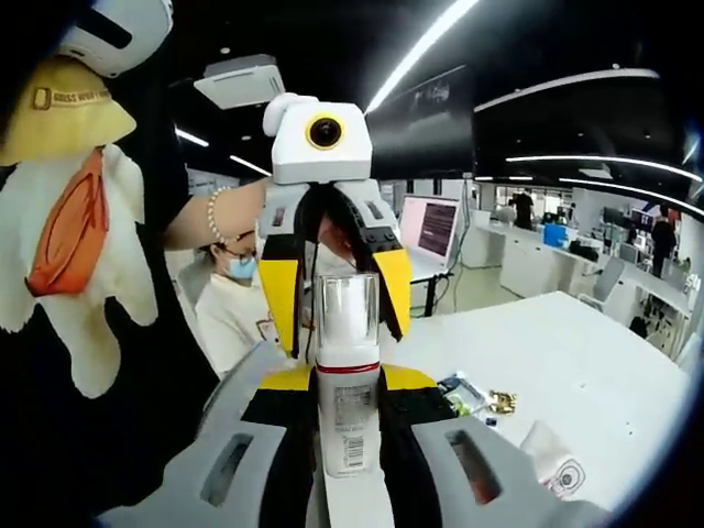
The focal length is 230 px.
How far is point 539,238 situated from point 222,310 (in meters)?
3.628

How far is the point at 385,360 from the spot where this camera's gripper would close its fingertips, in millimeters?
435

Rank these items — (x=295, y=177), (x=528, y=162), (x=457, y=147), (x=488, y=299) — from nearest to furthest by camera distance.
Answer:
(x=295, y=177) → (x=457, y=147) → (x=488, y=299) → (x=528, y=162)

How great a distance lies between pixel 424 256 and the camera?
83.0cm

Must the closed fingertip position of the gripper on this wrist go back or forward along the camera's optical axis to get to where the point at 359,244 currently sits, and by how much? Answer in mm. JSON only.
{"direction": "forward", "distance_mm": 20}

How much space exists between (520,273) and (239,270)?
294.4cm

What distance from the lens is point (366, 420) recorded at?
0.090m

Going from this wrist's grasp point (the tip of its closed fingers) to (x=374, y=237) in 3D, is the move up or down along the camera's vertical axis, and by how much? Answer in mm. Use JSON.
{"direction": "up", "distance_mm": 73}

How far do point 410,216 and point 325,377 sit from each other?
0.907 metres

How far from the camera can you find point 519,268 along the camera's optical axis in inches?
91.20

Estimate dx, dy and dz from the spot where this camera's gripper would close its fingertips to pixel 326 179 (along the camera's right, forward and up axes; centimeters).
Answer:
(-2.9, 4.8, 12.3)

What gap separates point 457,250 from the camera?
2.399ft

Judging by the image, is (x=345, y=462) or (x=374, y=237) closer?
(x=345, y=462)

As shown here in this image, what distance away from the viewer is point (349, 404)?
3.47 inches

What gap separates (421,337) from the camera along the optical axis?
60.8 centimetres

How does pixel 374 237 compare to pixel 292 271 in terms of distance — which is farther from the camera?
pixel 374 237

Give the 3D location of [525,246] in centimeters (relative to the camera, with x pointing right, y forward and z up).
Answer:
(212.8, 221.6, 22.1)

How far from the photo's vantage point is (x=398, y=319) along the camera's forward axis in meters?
0.112

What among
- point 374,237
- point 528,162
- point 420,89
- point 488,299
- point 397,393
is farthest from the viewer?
point 528,162

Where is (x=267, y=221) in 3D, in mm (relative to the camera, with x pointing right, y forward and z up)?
(-54, 146, 29)

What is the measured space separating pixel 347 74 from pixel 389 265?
3.215 metres

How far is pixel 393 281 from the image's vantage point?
4.80 inches

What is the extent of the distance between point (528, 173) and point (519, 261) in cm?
309.7

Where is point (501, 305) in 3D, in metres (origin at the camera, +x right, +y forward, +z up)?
(0.588, 0.752, -0.154)

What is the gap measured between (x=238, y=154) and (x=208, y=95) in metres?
2.731

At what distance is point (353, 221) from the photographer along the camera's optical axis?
15.4 centimetres

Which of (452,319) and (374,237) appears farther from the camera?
(452,319)
